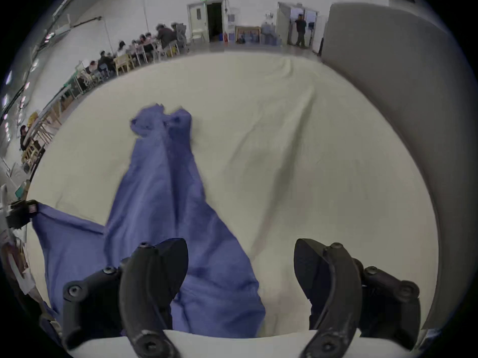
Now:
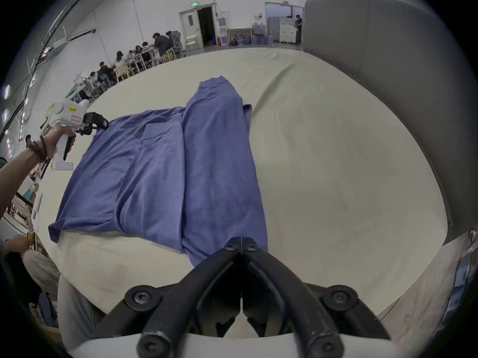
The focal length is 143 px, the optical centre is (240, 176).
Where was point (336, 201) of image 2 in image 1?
out of view
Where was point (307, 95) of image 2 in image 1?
[340, 196]
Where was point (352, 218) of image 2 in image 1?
out of view
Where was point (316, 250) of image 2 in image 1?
out of view
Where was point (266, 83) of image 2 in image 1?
[271, 150]
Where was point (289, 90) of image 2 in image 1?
[311, 181]
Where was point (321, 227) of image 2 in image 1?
out of view
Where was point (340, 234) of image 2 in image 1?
out of view
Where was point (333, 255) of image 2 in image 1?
out of view
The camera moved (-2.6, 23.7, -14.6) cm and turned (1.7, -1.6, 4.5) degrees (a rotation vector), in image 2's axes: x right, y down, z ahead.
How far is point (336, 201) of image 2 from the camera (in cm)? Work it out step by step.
Match in image 1: out of view, so can't triangulate
Depth ≈ 16.2 cm
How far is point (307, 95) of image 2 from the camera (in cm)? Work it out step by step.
Match in image 1: (340, 196)
Lens distortion: too large to triangulate
Depth ≈ 31.6 cm
